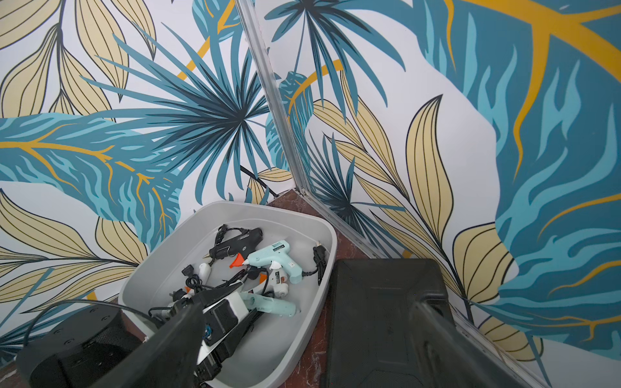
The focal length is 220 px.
Measure the sideways offset of the black case at column 386, row 312 from the jaws. No need to be exact. Answer: Close to 13 cm right.
fingertips to the black case at column 386, row 312, forward component along the tool axis only? No need to be exact. Answer: The black case at column 386, row 312: 17 cm.
